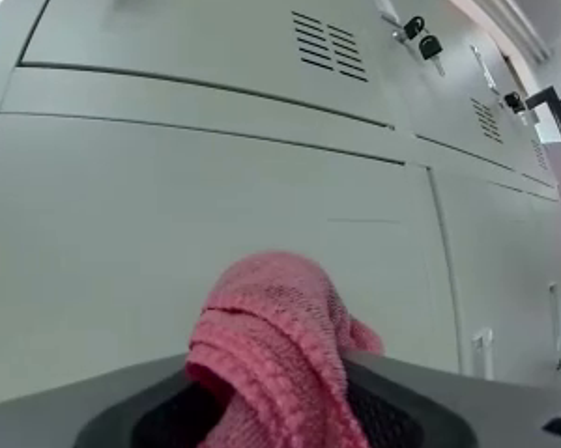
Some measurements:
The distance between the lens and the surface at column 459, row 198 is 24 cm.
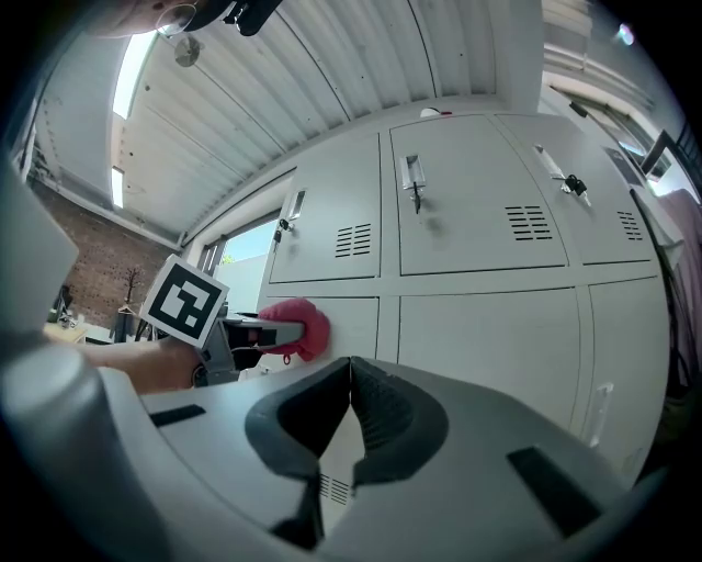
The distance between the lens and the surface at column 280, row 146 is 129 cm.
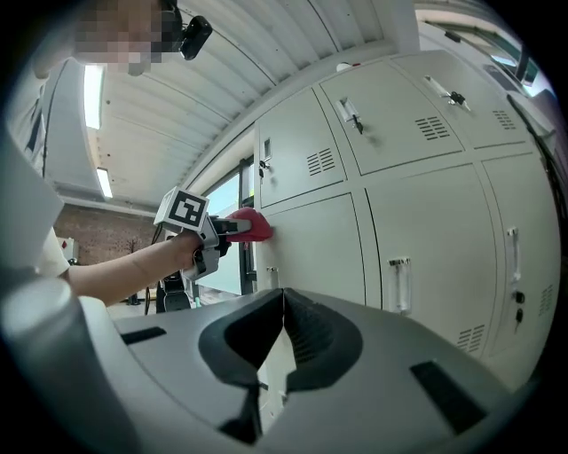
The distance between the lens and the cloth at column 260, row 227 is 34 cm.
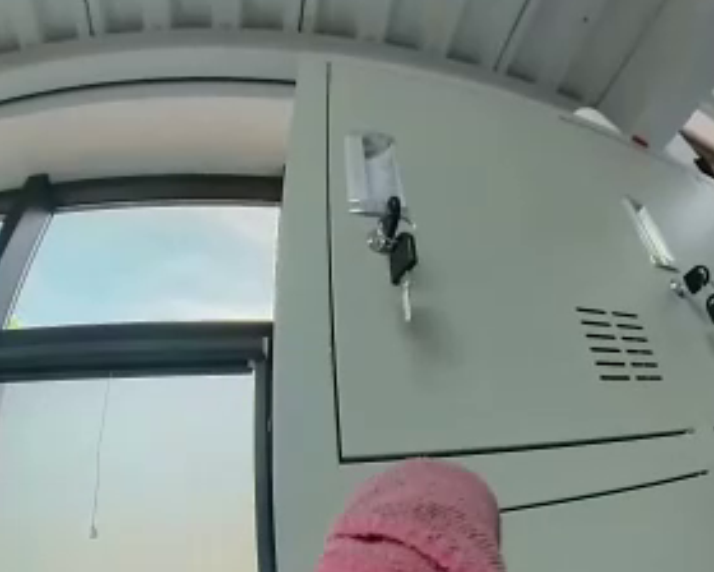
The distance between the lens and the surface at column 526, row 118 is 44 cm.
